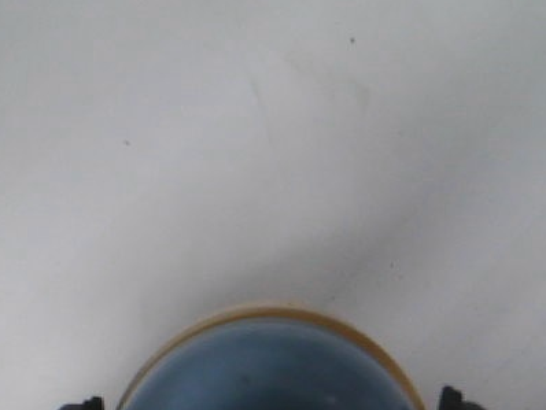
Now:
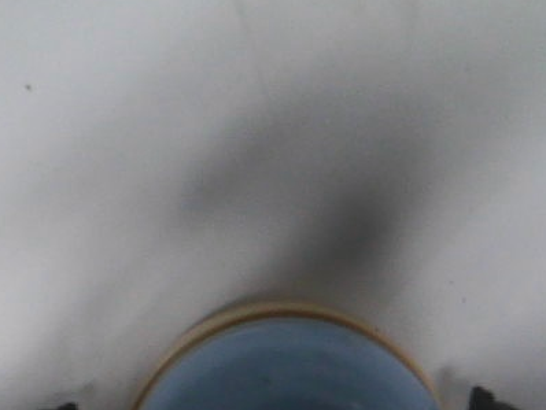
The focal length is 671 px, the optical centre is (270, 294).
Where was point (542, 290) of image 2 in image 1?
[459, 272]
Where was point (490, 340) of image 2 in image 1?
[426, 304]
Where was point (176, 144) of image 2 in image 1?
[228, 181]
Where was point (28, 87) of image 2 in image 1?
[139, 147]
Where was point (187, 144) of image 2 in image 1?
[235, 181]
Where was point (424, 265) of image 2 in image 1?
[383, 256]
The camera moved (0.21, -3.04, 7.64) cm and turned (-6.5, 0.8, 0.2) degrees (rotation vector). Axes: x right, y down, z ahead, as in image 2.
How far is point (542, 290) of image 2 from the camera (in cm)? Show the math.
Match in image 1: (459, 272)
Lens distortion: small
Corrected for the turn = (459, 272) rotated by (6.5, -0.8, -0.2) degrees = (451, 195)
Shift in y = 195 - 290 = -95 px
Pixels from centre = 195 - 294 = -99 px
Depth = (focal length × move down - pixels from centre × move ahead) / shift = (671 × (-3.04) - (-99) × 7.64) / (-95) = (-2039.84 - (-756.36)) / (-95) = -1283.48 / (-95) = 13.5 cm
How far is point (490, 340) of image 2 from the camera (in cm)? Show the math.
Match in image 1: (426, 304)
Lens distortion: small
Corrected for the turn = (426, 304) rotated by (6.5, -0.8, -0.2) degrees = (417, 227)
Shift in y = 227 - 340 = -113 px
Pixels from centre = 227 - 294 = -67 px
Depth = (focal length × move down - pixels from centre × move ahead) / shift = (671 × (-3.04) - (-67) × 7.64) / (-113) = (-2039.84 - (-511.88)) / (-113) = -1527.96 / (-113) = 13.5 cm
